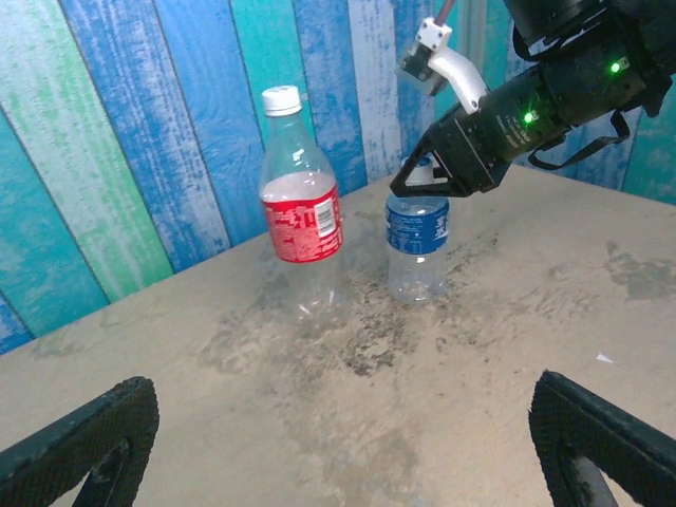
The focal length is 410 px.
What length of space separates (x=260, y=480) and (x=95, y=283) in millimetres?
373

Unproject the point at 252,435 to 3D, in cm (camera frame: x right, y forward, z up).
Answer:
(-7.7, 36.5, -16.2)

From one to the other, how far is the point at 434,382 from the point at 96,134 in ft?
1.565

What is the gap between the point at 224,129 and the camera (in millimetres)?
585

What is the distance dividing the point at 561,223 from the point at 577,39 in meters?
0.365

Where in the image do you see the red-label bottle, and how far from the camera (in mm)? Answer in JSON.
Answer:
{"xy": [300, 223], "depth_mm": 370}

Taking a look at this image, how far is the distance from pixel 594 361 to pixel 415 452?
0.641ft

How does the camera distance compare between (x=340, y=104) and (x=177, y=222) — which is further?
(x=340, y=104)

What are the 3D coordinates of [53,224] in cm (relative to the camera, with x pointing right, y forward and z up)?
(-34.9, 49.7, 3.6)

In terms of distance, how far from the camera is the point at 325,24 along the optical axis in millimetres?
620

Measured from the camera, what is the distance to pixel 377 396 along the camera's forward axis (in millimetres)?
384

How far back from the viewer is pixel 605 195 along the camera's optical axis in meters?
0.633

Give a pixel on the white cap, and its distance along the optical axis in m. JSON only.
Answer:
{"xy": [281, 100], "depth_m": 0.328}

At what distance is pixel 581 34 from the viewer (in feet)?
0.891

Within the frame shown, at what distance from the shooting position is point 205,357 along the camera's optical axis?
0.451m

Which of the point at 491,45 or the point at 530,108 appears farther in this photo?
the point at 491,45

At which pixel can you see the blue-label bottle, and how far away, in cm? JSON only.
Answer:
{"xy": [417, 247], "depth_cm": 41.4}

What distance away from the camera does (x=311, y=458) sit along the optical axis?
0.341 metres

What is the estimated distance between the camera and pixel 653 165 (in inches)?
25.24

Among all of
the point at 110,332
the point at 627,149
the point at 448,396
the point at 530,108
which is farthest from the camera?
the point at 627,149
